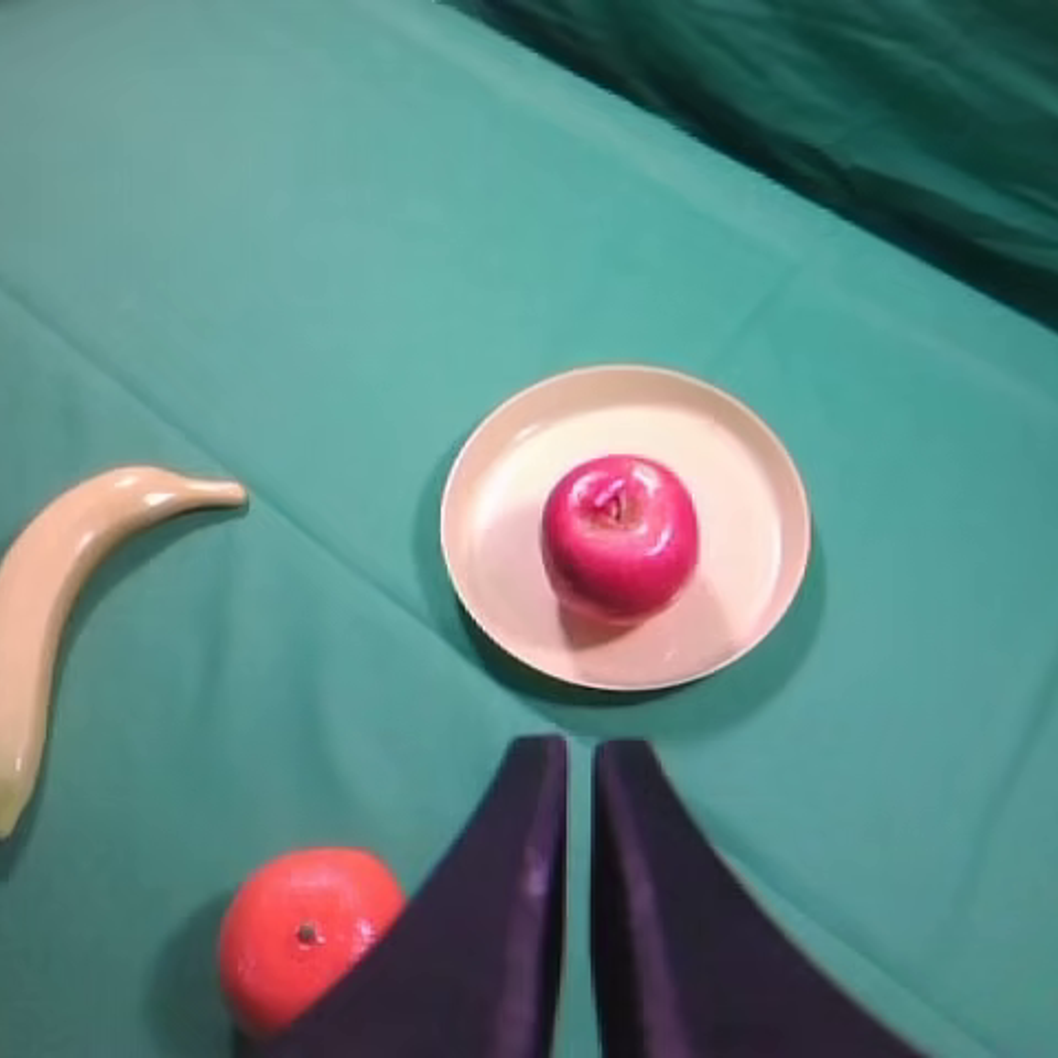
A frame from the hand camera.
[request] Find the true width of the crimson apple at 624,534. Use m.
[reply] 0.071 m.
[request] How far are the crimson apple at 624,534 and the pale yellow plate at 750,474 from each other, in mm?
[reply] 117 mm.
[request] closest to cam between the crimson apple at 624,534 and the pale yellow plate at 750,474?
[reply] The crimson apple.
